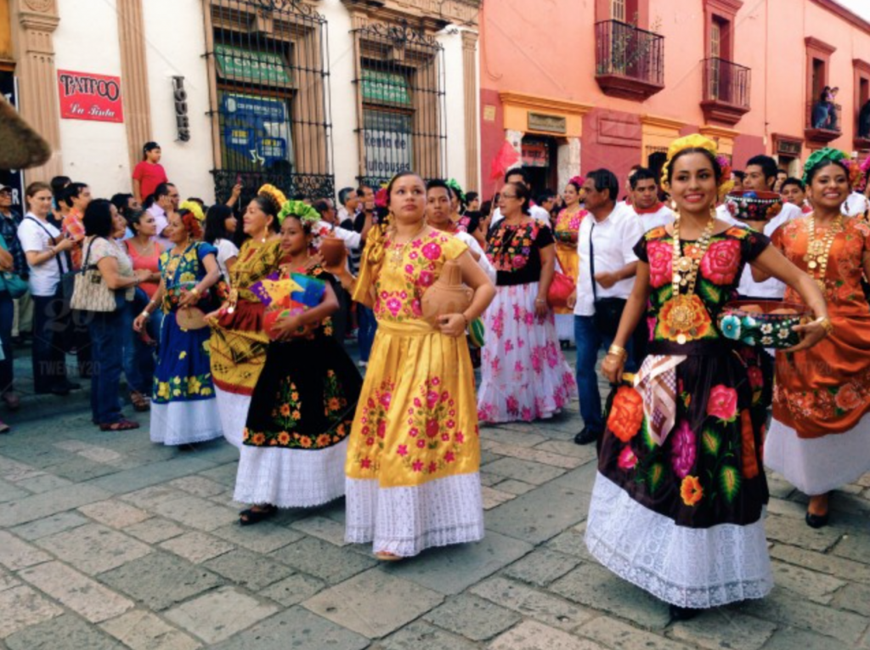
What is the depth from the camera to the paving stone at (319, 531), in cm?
391.2
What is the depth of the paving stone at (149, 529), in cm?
394.5
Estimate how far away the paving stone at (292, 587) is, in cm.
325.8
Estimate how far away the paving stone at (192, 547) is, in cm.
372.9
